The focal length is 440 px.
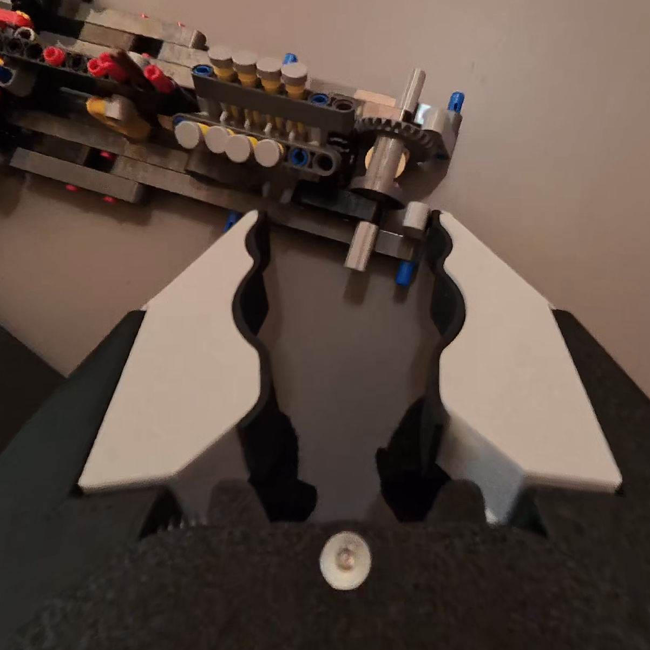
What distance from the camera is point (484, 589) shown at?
0.051m

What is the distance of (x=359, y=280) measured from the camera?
0.516 feet

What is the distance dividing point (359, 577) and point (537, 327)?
0.056 m

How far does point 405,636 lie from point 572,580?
0.020 meters

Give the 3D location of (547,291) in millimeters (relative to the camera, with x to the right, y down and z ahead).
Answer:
(78, -13, 146)

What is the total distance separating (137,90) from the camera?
13.8 cm

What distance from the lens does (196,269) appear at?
0.346ft

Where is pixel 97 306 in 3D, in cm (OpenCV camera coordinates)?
(-8.7, -1.0, 17.6)

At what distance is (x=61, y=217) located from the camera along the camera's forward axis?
177 mm

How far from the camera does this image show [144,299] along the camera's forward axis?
0.172 metres

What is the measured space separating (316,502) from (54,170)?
0.519 ft

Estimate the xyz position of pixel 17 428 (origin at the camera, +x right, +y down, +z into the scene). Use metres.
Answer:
(-0.102, 0.031, 0.161)

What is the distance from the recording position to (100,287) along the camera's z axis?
17.5cm

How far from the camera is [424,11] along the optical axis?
5.80 inches

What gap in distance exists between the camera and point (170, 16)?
0.165 meters
